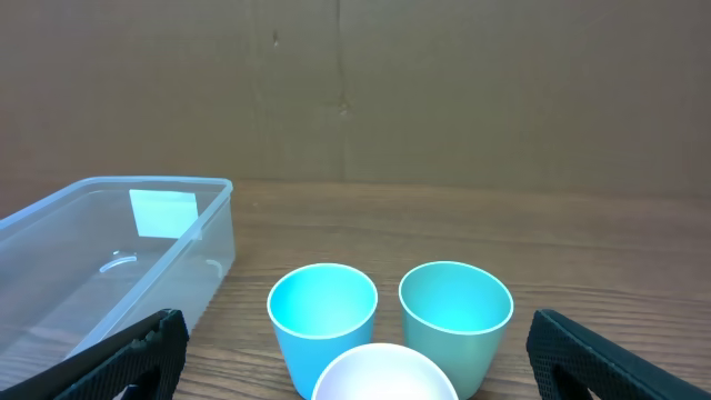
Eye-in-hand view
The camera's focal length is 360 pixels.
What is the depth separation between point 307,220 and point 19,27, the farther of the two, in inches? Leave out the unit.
3.1
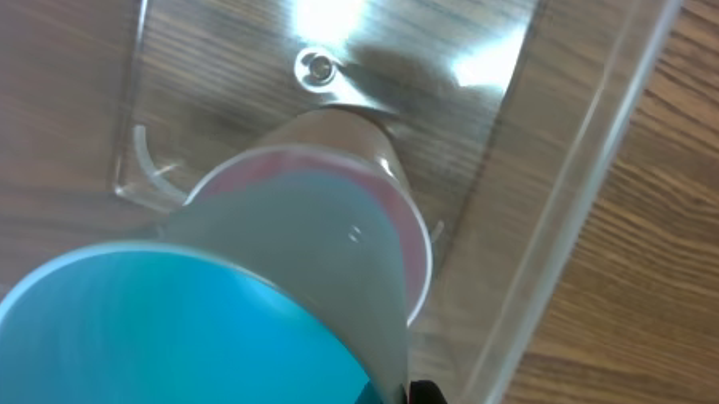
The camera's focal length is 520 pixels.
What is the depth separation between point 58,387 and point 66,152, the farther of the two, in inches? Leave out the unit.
6.0
